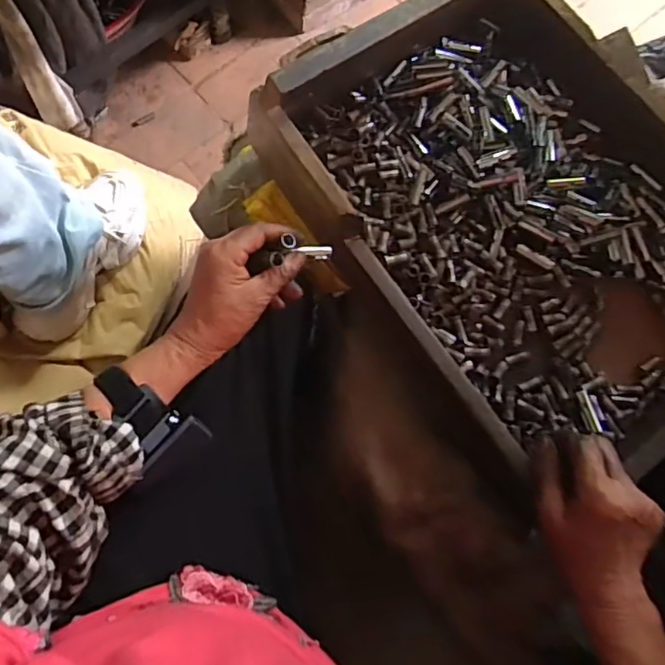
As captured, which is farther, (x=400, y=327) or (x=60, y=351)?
(x=60, y=351)

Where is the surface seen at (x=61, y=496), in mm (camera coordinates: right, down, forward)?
(-179, 104, 395)

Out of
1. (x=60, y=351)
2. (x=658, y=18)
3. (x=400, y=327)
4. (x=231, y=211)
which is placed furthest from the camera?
(x=658, y=18)

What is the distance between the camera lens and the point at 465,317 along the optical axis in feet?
1.91

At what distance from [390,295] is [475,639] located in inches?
12.01

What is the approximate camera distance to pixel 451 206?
0.59 meters

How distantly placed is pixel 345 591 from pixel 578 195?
630 millimetres

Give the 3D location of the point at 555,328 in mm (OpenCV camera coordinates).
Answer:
(211, -11, 603)

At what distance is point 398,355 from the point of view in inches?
22.16

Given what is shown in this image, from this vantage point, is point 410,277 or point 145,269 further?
point 145,269

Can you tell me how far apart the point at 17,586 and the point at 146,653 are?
0.10 meters

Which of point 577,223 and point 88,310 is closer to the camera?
point 577,223

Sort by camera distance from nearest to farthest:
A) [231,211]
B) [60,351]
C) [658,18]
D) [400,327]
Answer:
[400,327] < [231,211] < [60,351] < [658,18]

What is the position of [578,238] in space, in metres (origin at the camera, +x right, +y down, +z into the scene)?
(0.236, -0.097, 0.596)

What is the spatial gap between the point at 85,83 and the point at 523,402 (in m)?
0.87

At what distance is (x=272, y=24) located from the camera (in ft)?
3.61

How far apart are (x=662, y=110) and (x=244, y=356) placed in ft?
2.24

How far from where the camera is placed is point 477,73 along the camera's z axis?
1.996 feet

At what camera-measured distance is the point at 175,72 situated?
1.06 m

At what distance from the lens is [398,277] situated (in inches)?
21.94

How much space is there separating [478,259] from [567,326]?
0.10 metres

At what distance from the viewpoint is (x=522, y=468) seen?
0.53 metres

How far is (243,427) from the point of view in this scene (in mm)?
515
